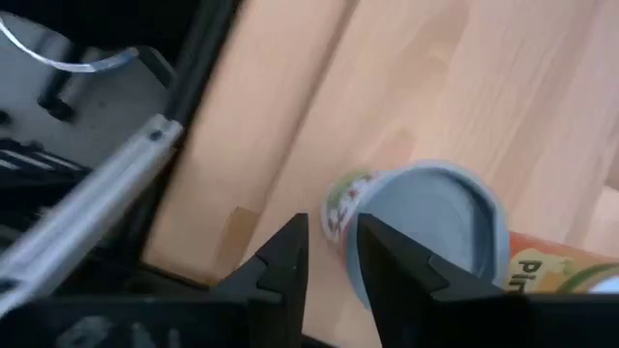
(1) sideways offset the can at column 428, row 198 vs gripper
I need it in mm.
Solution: 35 right
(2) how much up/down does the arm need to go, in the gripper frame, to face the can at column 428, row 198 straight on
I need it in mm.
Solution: 4 up
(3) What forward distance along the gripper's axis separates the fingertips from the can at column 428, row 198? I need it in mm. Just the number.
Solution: 14
